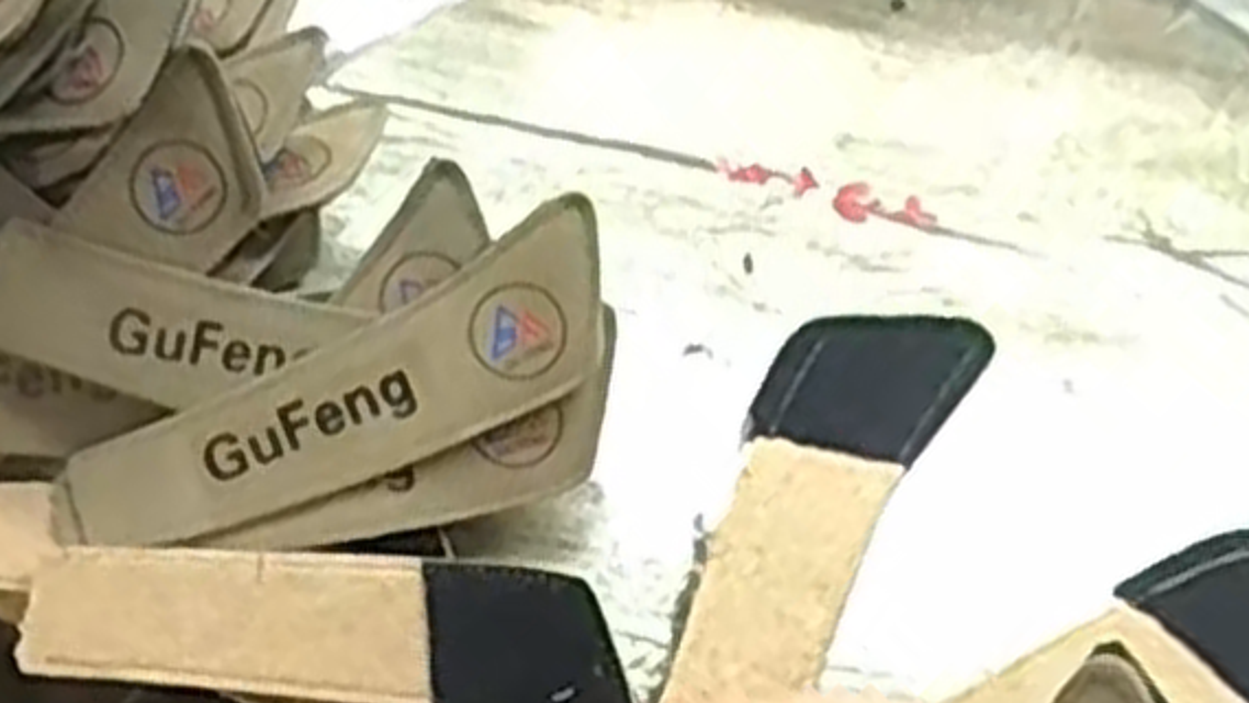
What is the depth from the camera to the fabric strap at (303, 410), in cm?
42.5
